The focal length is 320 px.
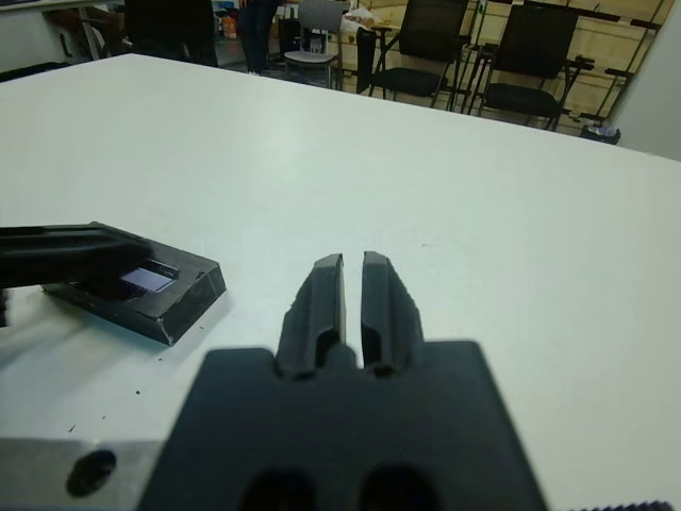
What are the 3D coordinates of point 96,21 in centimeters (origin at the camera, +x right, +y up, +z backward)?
(-198.6, 195.7, -235.2)

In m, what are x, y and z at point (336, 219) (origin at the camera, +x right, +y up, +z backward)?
(-0.014, 0.052, -0.305)

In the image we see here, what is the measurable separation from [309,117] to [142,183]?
0.283 metres

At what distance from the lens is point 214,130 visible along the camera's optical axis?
0.445 metres

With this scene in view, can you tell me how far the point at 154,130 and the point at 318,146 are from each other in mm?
228

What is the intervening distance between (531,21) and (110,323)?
8.766ft

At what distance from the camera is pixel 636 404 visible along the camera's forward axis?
0.188 meters

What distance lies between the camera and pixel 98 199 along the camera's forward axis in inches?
11.86

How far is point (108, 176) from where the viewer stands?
334mm

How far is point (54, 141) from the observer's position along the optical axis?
0.390 m

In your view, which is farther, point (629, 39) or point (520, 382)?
point (629, 39)

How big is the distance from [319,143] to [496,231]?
0.264 meters

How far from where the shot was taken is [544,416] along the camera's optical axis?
179 millimetres

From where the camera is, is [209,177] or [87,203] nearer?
[87,203]

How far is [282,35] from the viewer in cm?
297.8

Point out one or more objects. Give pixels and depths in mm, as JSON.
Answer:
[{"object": "lid", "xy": [160, 286], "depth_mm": 197}]

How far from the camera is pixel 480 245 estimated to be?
0.962 ft

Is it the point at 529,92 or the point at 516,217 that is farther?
the point at 529,92
